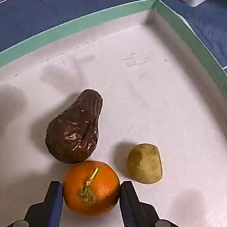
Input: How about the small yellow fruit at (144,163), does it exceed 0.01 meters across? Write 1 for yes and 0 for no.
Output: 1
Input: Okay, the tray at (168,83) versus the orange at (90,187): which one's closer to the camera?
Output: It's the orange.
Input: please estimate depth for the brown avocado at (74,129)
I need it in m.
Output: I'd say 0.121 meters.
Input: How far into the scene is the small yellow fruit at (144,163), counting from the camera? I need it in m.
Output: I'd estimate 0.121 meters.
